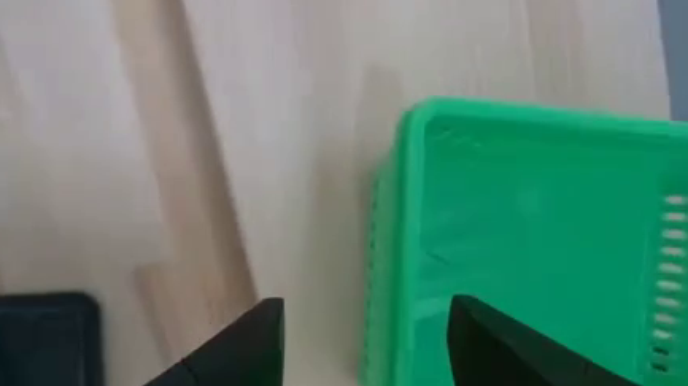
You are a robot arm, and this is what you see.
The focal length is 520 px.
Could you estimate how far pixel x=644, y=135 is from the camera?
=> 16.7 cm
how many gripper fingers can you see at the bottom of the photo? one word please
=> two
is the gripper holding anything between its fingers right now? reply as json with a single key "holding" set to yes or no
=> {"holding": "no"}
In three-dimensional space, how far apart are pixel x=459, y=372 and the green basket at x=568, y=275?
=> 14.6 cm
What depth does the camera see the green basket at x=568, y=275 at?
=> 22.4 cm
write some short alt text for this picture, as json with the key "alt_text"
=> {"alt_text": "a wrist camera view of a green plastic basket on a pale wood-grain surface, with a dark object in the lower left corner"}
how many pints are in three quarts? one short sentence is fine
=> there are six pints in three quarts.
